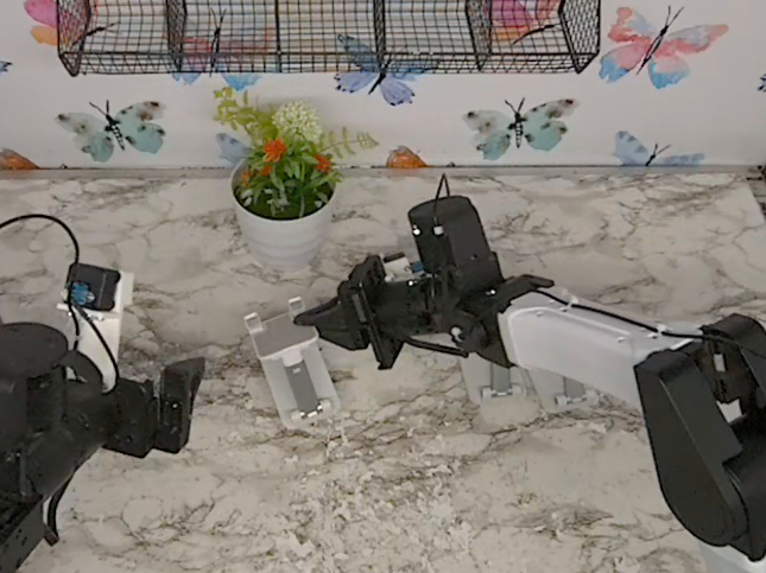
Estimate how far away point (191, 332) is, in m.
1.07
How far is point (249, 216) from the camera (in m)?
1.04
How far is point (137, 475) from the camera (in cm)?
95.4
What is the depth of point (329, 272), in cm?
113.4
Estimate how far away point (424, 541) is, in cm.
90.8
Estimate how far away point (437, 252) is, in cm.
82.0
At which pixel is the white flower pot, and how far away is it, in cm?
(274, 244), 108.2 cm
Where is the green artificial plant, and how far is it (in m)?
(291, 171), 0.983 m
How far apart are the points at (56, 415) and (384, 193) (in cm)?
72.1
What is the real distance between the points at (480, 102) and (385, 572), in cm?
62.4
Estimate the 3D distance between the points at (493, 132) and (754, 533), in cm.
75.9
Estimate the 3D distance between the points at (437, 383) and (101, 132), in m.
0.57
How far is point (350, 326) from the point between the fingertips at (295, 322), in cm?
8.3
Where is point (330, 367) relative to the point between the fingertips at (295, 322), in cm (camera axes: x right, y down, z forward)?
4.0, 6.0, 10.3
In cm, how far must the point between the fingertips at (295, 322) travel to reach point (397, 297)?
12.8
